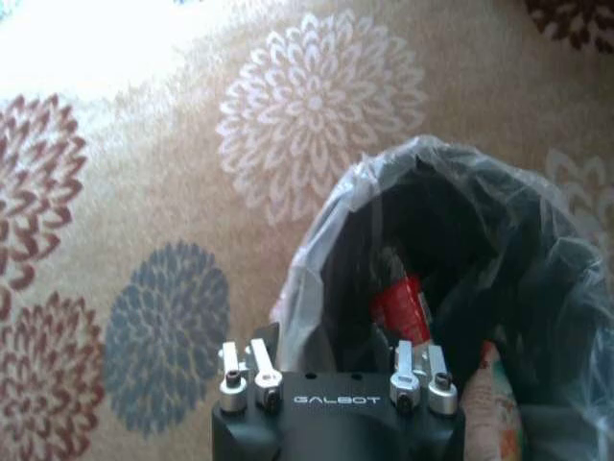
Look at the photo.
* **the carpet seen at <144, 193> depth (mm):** 704
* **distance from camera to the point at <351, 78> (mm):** 727
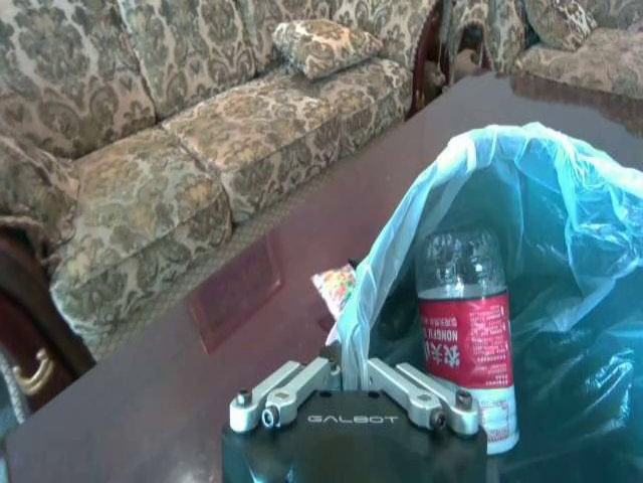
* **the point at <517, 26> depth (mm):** 1577
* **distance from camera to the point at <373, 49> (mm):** 1610
